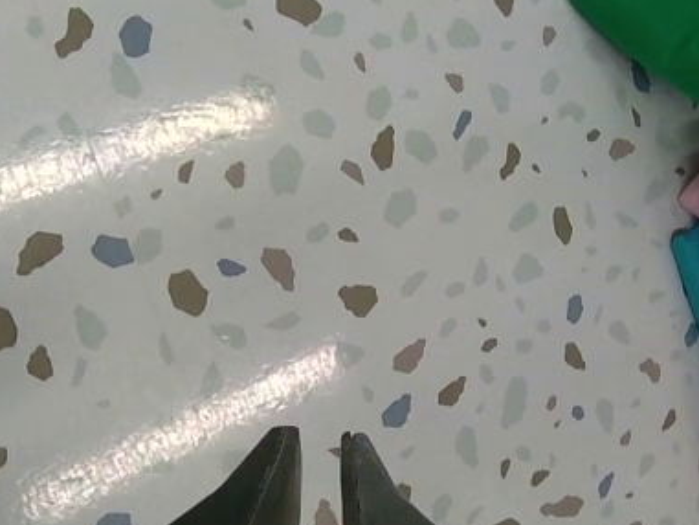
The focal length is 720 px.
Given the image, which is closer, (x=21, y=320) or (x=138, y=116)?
(x=21, y=320)

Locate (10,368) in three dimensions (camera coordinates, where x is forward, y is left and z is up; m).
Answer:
(0.253, 0.121, -0.038)

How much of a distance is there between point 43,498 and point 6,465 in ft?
0.060

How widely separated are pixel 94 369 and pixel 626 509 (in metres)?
0.308

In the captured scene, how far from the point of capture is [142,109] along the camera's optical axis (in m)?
0.278

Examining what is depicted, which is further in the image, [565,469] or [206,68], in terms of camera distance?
[565,469]

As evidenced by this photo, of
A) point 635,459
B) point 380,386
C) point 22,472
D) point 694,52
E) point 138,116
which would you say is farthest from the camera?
point 635,459

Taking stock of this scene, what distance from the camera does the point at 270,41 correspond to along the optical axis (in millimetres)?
304

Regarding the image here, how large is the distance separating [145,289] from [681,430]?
331 mm

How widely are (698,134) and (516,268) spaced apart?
0.535 feet

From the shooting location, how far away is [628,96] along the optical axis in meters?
0.404

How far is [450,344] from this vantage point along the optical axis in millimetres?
344

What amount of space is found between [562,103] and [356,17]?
12.5 cm

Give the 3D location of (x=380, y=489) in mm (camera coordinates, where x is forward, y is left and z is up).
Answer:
(103, -5, -33)

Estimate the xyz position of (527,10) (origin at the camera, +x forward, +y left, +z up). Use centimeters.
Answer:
(37.0, -9.0, 12.7)

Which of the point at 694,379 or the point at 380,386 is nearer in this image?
the point at 380,386

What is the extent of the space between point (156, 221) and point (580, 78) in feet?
0.785

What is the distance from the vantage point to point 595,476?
0.390 metres

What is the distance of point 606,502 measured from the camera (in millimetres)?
393

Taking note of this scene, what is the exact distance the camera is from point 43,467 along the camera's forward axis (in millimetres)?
257

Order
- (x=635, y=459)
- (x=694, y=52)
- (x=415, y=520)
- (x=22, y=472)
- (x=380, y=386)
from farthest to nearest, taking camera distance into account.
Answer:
1. (x=635, y=459)
2. (x=694, y=52)
3. (x=380, y=386)
4. (x=22, y=472)
5. (x=415, y=520)

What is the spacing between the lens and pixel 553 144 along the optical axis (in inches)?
14.86

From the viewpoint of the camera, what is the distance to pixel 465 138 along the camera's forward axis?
350 millimetres
